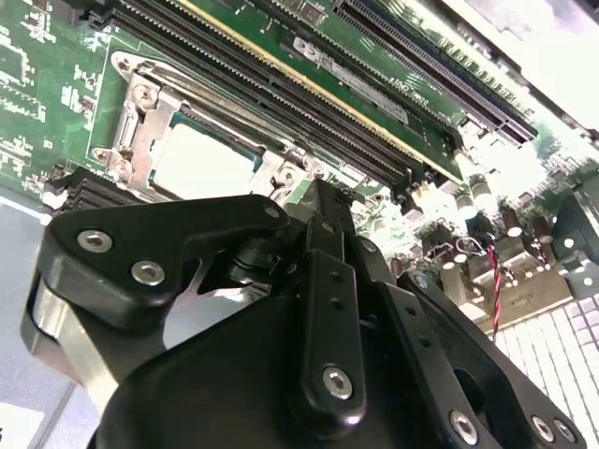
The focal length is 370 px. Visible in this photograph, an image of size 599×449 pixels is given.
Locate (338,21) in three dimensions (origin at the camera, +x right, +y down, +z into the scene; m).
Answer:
(0.014, -0.069, 0.126)

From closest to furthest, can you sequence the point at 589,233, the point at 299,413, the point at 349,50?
the point at 299,413, the point at 349,50, the point at 589,233

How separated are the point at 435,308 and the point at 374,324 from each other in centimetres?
2.5

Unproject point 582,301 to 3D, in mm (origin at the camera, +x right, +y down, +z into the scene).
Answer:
(123, 34, 159)

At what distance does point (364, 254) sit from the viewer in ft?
0.396

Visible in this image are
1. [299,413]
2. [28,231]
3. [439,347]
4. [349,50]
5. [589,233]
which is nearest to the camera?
[299,413]

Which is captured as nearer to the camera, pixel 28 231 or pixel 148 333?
pixel 148 333

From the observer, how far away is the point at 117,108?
16.4cm

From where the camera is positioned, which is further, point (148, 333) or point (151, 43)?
point (151, 43)

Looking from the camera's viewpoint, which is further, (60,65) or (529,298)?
(529,298)

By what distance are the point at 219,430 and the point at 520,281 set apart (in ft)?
0.594

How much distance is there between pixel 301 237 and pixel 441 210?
0.312 feet

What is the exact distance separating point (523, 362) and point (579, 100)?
0.477ft

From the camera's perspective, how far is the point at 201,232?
9.0 centimetres

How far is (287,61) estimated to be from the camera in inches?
4.26

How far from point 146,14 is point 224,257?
3.65 inches

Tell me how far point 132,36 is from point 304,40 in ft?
0.225

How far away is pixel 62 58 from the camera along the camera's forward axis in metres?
0.150

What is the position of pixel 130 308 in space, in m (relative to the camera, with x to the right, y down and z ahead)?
(-0.030, 0.015, 0.066)

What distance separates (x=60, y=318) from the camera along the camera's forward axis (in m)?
0.070

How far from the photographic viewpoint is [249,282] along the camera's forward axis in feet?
0.363

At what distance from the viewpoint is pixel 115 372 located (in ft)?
0.205

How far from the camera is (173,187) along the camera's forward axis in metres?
0.183
